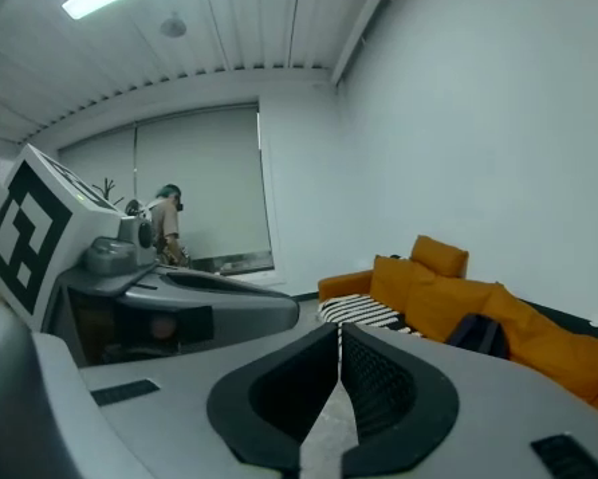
The depth of point (208, 171) is 7.6 ft.
Measured from the camera, the farther of point (346, 158) and the backpack located at (482, 334) is point (346, 158).
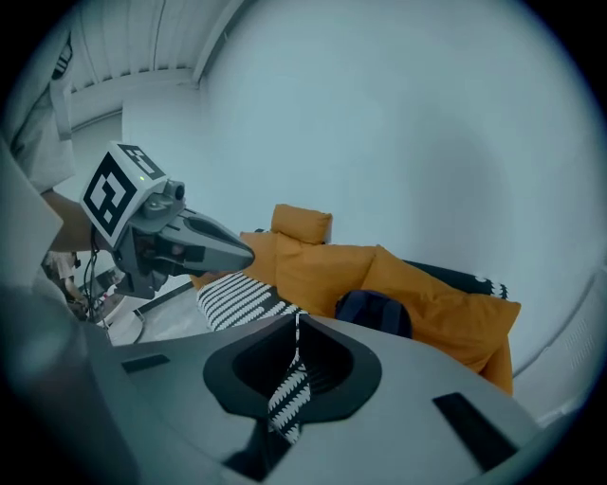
The depth of the backpack located at (373, 312) is 1.1 ft.
Measured from the camera, the farther of point (386, 161) and point (317, 242) is point (317, 242).
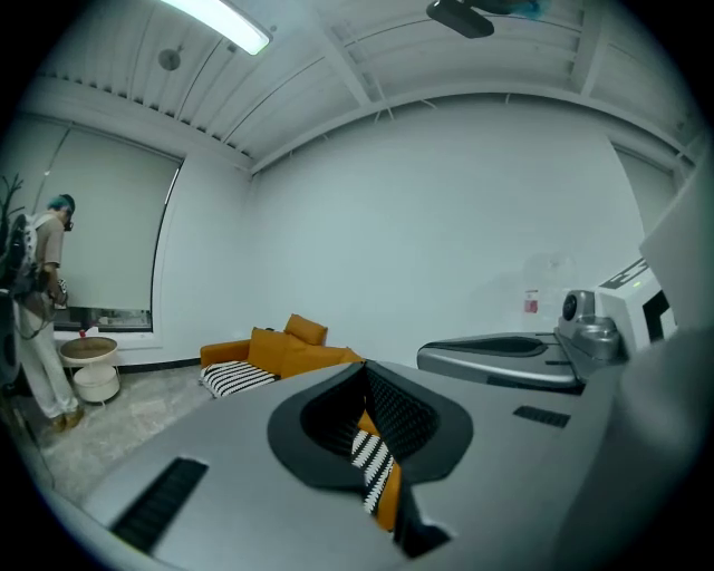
The depth of the sofa located at (280, 347) is 3.9 ft.
Measured from the camera, the farther of point (397, 201) and point (341, 141) is point (341, 141).
